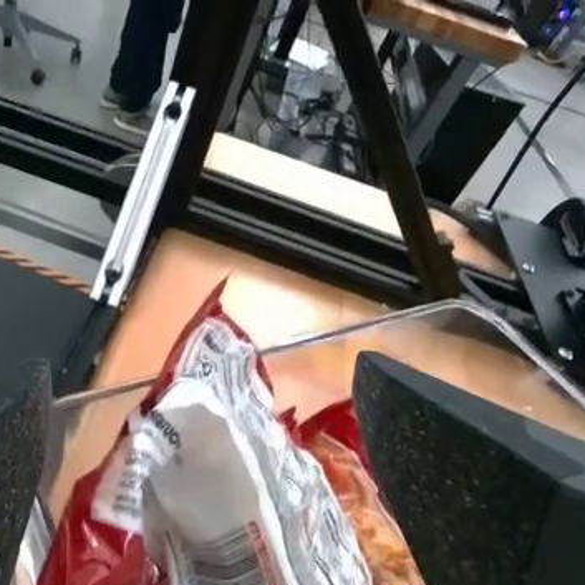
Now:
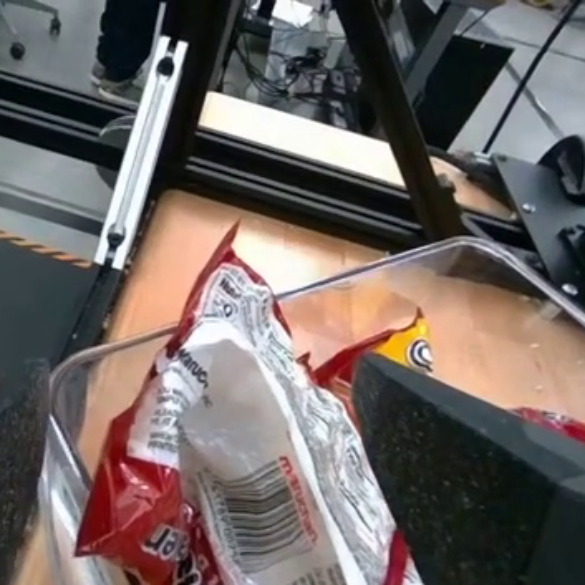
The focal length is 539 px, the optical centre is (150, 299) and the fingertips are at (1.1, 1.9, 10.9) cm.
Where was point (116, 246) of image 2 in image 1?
[113, 282]
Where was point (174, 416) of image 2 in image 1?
[141, 480]
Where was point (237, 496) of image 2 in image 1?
[204, 559]
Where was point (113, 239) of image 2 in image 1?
[111, 275]
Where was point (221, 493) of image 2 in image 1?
[188, 555]
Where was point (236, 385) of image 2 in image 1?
[208, 447]
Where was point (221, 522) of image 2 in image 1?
out of view
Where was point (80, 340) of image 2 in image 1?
[70, 375]
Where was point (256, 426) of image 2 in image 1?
[227, 490]
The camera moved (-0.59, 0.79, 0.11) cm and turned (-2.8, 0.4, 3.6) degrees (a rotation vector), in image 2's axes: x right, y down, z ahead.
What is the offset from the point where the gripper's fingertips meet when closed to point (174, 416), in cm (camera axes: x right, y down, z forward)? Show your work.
In image 1: (141, 480)
Lens distortion: small
With the camera's turn undone = (141, 480) rotated by (2.8, -0.4, -3.6) degrees = (148, 451)
Parallax in y = 451 - 416 = 35 px
Pixels from centre = 451 - 299 = 152 px
Depth = (focal length * move down - pixels from centre * move ahead) / parallax = (539 * 0.79 - 152 * 0.11) / 35 = (425.81 - 16.72) / 35 = 409.09 / 35 = 11.7 cm
Right of the camera = (x - centre x) * depth / focal length = (174 - 150) * 11.7 / 539 = 0.5 cm
Down from the camera = (y - centre y) * depth / focal length = (416 - 299) * 11.7 / 539 = 2.5 cm
From the fingertips = (right, down, depth) - fingertips = (0.5, 2.5, 11.7) - (1.1, 1.9, 10.9) = (-0.6, 0.6, 0.8) cm
If I closed now, would that point be between the fingertips? yes
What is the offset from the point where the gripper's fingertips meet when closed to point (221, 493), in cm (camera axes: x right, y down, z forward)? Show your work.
In image 1: (188, 555)
Lens distortion: small
With the camera's turn undone = (188, 555) rotated by (2.8, -0.4, -3.6) degrees = (198, 521)
Parallax in y = 521 - 493 = 28 px
Pixels from centre = 521 - 299 = 222 px
Depth = (focal length * move down - pixels from centre * move ahead) / parallax = (539 * 0.79 - 222 * 0.11) / 28 = (425.81 - 24.42) / 28 = 401.39 / 28 = 14.3 cm
Right of the camera = (x - centre x) * depth / focal length = (221 - 150) * 14.3 / 539 = 1.9 cm
Down from the camera = (y - centre y) * depth / focal length = (493 - 299) * 14.3 / 539 = 5.1 cm
From the fingertips = (right, down, depth) - fingertips = (1.9, 5.1, 14.3) - (1.1, 1.9, 10.9) = (0.8, 3.2, 3.4) cm
If I closed now, would that point be between the fingertips? no
